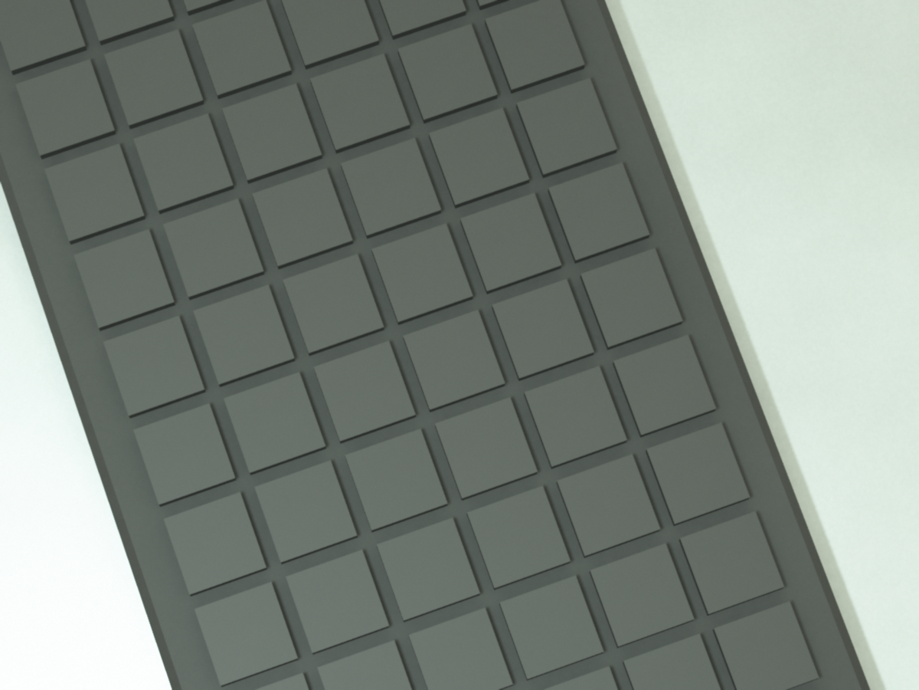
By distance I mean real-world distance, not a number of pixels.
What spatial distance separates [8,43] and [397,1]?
80 mm

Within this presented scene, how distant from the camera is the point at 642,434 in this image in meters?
0.599

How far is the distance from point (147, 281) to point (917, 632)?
17.1 centimetres

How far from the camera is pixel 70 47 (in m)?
0.615

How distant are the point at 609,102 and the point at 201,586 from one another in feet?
0.424

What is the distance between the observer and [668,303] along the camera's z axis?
60.5 centimetres

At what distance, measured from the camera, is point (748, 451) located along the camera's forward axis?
60.2 centimetres

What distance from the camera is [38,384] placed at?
2.029 ft

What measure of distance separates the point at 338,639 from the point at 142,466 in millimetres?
53

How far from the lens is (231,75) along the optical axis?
2.015ft

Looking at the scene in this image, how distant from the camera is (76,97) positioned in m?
0.613

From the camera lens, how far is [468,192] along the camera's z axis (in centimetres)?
60.9

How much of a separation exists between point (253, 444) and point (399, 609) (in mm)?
44

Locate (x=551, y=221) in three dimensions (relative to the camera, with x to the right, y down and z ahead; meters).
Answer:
(0.019, -0.025, 0.611)

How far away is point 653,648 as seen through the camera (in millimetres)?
593

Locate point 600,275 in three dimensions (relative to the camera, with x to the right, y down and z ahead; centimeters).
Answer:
(2.8, -1.4, 60.6)

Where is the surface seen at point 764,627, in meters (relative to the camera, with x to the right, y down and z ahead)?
(0.060, 0.056, 0.591)

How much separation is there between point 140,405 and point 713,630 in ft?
0.401
